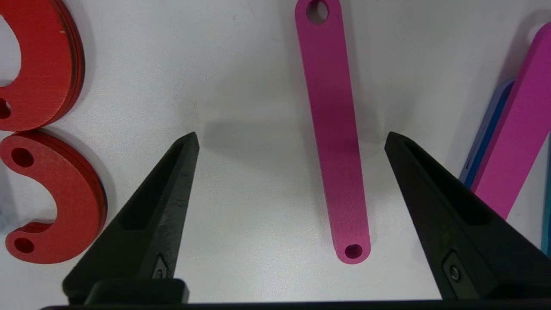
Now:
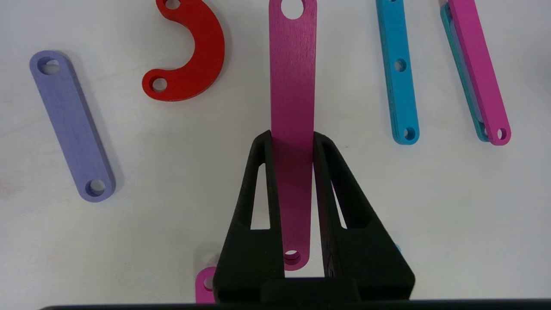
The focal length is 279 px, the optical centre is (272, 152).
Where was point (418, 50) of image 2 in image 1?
out of view
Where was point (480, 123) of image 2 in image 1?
out of view
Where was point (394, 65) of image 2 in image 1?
out of view
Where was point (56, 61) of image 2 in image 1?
out of view
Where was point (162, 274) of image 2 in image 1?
[470, 24]
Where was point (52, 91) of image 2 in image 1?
out of view
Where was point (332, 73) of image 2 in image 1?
out of view
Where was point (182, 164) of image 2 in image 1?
out of view
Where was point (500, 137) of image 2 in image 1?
out of view
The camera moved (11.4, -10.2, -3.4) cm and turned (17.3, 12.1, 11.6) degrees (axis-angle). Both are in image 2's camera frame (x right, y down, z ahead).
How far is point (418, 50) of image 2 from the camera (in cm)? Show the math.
Match in image 1: out of view, so can't triangulate
Depth ~ 21.6 cm
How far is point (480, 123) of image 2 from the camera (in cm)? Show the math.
Match in image 1: out of view, so can't triangulate
Depth ~ 22.4 cm
